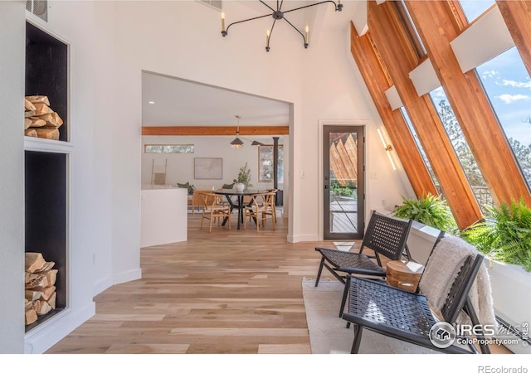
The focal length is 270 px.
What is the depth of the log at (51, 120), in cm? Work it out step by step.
Opposite edges: (46, 113), (58, 128)
Real size ≈ 13.8 cm
Size in the image = √((58 − 46)² + (128 − 113)²) = 19 px
Distance from the camera = focal length × real size / size in the image = 270 × 13.8 / 19 = 196.1 cm
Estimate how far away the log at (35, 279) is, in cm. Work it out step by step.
Opposite edges: (25, 280), (47, 280)
Real size ≈ 15.7 cm
Size in the image = 47 − 25 = 22 px
Distance from the camera = focal length × real size / size in the image = 270 × 15.7 / 22 = 192.7 cm
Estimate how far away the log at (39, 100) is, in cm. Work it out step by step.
Opposite edges: (25, 97), (49, 101)
Real size ≈ 17.1 cm
Size in the image = √((49 − 25)² + (101 − 97)²) = 24 px
Distance from the camera = focal length × real size / size in the image = 270 × 17.1 / 24 = 192.4 cm
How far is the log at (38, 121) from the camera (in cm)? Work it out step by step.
Opposite edges: (30, 122), (46, 123)
Real size ≈ 11.1 cm
Size in the image = √((46 − 30)² + (123 − 122)²) = 16 px
Distance from the camera = focal length × real size / size in the image = 270 × 11.1 / 16 = 187.3 cm
